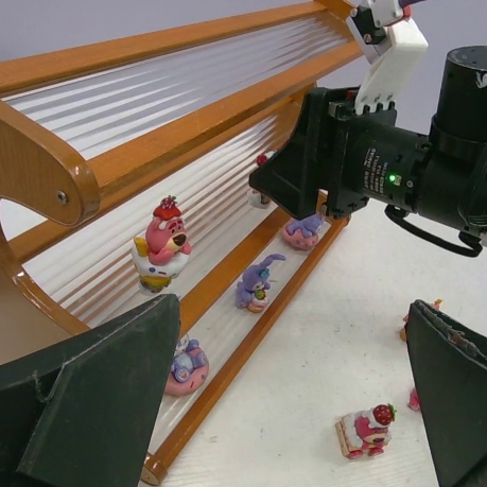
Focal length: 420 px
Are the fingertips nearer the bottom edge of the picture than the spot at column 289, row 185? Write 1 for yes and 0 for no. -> 1.
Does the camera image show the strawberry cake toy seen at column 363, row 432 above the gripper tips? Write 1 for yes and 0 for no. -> 0.
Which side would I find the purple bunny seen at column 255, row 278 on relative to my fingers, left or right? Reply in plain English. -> The side of the gripper that the purple bunny seen at column 255, row 278 is on is the left.
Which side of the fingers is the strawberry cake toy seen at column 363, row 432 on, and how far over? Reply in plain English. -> Centering the tool tip on the strawberry cake toy seen at column 363, row 432 calls for a sideways translation of 6.5 cm to the right.
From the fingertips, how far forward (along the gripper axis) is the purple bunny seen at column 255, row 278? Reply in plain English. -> Measured along the approach axis, the fingertips are short of the purple bunny seen at column 255, row 278 by 22.3 cm.
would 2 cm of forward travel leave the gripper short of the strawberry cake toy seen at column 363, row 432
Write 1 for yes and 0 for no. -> 1
